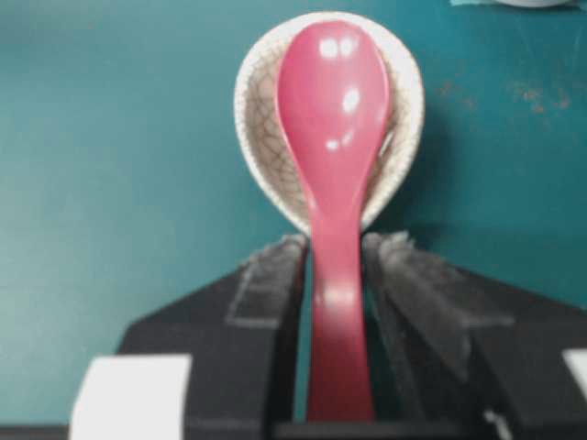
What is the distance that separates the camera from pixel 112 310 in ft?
0.632

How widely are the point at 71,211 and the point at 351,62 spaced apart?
0.365 ft

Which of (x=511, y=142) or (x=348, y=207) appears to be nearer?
(x=348, y=207)

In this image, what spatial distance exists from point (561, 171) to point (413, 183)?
54 millimetres

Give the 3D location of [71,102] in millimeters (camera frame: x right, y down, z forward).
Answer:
(-86, -50, 234)

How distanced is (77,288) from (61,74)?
9.6 cm

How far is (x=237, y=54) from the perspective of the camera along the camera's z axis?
0.800 ft

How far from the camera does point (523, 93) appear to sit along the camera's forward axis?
0.231 meters

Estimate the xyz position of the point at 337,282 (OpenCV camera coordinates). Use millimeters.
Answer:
(14, 16, 171)

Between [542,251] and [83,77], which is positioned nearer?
[542,251]

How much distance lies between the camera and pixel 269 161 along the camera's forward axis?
0.654ft

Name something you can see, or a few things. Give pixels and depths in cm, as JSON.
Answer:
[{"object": "spoon handle", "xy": [337, 303], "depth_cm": 16.8}]

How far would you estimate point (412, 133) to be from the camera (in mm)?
192

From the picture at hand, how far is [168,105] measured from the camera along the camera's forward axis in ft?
0.761

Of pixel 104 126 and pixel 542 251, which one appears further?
pixel 104 126

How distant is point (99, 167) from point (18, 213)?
32 mm

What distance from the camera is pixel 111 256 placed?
20.2 centimetres

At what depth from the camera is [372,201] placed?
7.44 inches
